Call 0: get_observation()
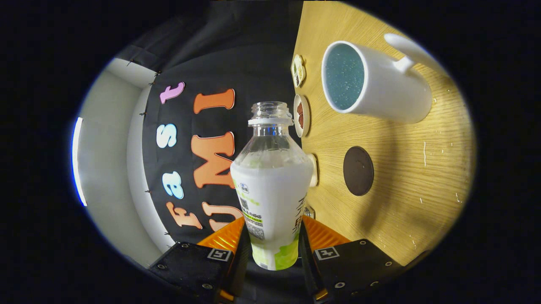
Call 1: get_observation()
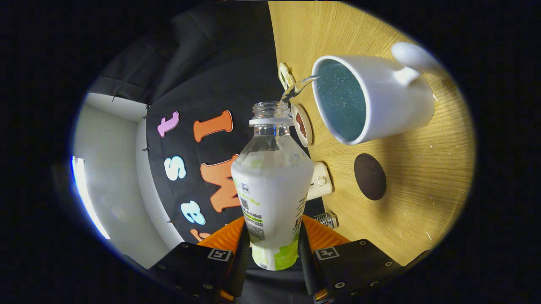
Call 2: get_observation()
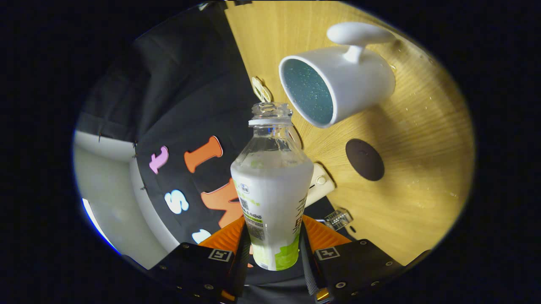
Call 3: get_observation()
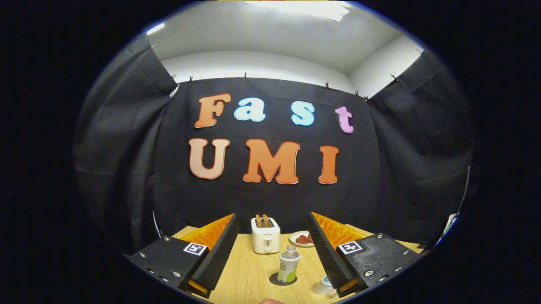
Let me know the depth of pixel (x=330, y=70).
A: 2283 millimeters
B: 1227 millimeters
A
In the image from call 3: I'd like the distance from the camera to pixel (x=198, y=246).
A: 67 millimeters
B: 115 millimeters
A
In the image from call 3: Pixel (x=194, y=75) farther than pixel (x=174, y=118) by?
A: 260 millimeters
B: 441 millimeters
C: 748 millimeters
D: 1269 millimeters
C
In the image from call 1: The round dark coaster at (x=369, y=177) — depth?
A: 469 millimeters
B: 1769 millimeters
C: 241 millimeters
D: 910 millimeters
C
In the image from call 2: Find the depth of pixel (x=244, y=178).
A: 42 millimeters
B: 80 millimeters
B
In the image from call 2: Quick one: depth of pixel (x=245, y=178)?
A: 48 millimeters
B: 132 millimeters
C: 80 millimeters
C
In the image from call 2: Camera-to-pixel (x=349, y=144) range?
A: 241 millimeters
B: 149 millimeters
A
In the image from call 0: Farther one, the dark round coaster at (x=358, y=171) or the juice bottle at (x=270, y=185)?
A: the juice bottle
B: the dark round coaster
B
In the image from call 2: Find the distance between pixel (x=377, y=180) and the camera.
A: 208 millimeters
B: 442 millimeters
A
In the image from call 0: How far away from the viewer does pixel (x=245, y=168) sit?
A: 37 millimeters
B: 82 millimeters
B
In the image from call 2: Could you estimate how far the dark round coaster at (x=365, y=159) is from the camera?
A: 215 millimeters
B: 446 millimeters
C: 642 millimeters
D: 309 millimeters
A
